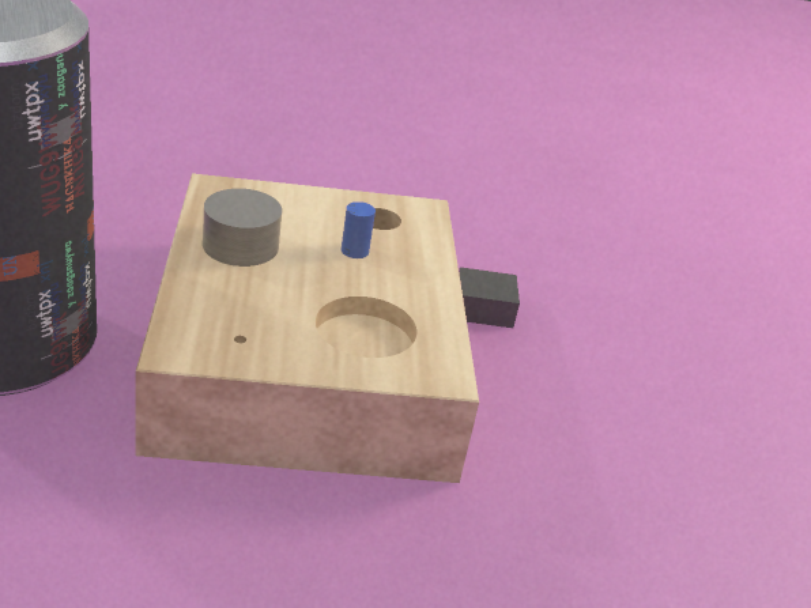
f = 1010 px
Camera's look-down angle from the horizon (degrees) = 34
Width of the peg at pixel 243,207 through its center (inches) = 1
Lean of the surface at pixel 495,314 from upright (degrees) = 0
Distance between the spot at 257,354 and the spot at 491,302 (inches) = 5
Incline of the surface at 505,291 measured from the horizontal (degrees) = 0
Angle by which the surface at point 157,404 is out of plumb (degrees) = 0
